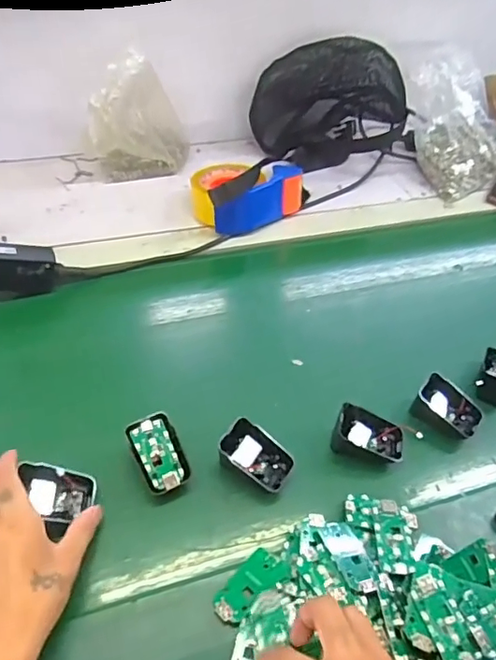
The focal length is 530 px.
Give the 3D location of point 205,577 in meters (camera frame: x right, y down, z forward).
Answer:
(-0.035, 0.205, 0.437)

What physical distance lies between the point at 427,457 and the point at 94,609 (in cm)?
33.5

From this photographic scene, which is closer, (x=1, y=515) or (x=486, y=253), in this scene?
(x=1, y=515)

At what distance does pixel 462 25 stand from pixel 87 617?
4.502 feet

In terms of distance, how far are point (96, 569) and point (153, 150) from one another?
592mm

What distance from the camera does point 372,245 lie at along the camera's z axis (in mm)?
860

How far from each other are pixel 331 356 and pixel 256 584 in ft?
1.02

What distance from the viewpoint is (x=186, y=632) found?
405 millimetres

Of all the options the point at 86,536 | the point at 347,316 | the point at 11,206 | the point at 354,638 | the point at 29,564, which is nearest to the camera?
the point at 354,638

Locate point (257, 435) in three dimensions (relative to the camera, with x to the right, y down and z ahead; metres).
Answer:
(0.010, 0.102, 0.511)

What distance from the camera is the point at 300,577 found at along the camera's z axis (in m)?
0.43

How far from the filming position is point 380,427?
531 mm

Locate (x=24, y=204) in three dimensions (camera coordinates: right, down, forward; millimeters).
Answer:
(-322, -182, 763)

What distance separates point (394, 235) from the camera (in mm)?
849

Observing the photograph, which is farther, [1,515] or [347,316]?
[347,316]

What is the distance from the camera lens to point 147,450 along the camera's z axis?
19.13 inches

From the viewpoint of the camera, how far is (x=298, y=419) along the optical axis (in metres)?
0.64

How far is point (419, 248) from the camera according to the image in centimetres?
85.2

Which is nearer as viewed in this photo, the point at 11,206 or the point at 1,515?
the point at 1,515

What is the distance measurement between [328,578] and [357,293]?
0.38 m

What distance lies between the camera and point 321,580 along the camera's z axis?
425mm

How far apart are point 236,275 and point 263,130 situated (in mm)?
266

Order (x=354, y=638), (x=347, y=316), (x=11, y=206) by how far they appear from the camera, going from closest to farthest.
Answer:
(x=354, y=638), (x=347, y=316), (x=11, y=206)
